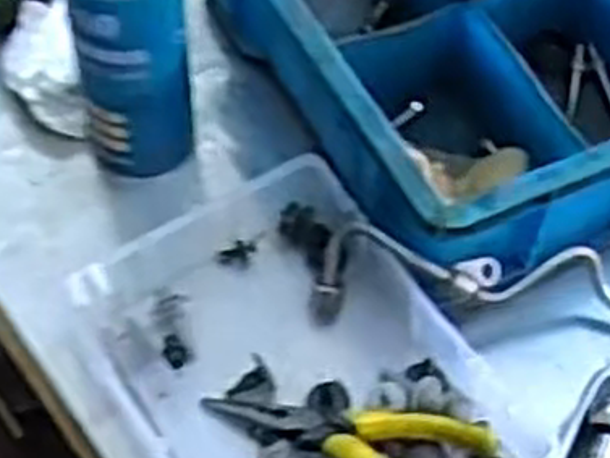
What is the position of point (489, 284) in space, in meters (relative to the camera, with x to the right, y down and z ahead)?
(0.101, 0.030, 0.654)

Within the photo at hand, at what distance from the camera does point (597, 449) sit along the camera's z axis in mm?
605

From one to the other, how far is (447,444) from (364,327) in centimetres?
8.5

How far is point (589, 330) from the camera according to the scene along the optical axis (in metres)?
0.685

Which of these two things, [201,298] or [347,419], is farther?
[201,298]

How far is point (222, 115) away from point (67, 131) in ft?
0.342

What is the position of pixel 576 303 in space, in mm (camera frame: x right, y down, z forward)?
(153, 42, 672)

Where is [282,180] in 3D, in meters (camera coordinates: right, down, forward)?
(-0.013, -0.028, 0.687)

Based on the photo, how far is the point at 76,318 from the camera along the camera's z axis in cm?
65.8

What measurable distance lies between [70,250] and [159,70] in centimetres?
11.7

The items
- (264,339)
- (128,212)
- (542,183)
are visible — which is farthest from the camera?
(128,212)

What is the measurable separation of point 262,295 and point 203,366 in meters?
0.060

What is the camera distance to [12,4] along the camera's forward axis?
2.469 feet

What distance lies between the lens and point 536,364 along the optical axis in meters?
0.664

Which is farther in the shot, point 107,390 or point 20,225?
point 20,225

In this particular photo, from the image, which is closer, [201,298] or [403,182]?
[403,182]

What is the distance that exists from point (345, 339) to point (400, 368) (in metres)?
0.036

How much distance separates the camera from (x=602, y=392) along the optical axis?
62.2cm

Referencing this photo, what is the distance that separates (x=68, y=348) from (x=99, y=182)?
12.8cm

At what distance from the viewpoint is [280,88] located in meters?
0.768

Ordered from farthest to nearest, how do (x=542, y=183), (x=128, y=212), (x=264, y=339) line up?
(x=128, y=212) → (x=264, y=339) → (x=542, y=183)

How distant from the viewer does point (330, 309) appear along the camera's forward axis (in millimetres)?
669

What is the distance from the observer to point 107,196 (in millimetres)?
737
